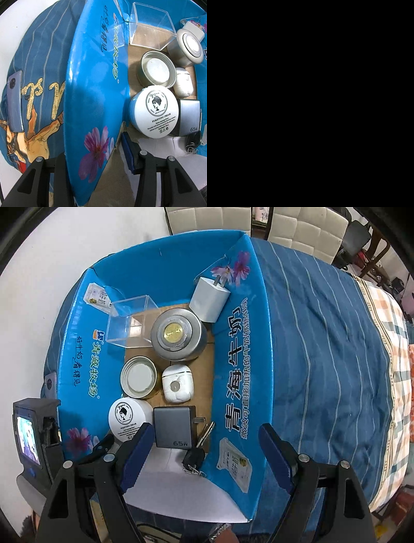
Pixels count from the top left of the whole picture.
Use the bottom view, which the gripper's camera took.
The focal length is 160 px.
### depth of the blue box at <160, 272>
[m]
The depth is 0.196 m.

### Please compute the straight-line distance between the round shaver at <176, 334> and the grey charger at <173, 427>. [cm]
Estimated: 12.0 cm.

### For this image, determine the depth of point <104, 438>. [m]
Estimated at 0.200 m.

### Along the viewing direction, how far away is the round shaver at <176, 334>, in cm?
That's 18.6 cm.

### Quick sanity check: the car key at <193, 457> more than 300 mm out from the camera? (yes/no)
No.

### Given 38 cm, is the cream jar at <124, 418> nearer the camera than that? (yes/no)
Yes.

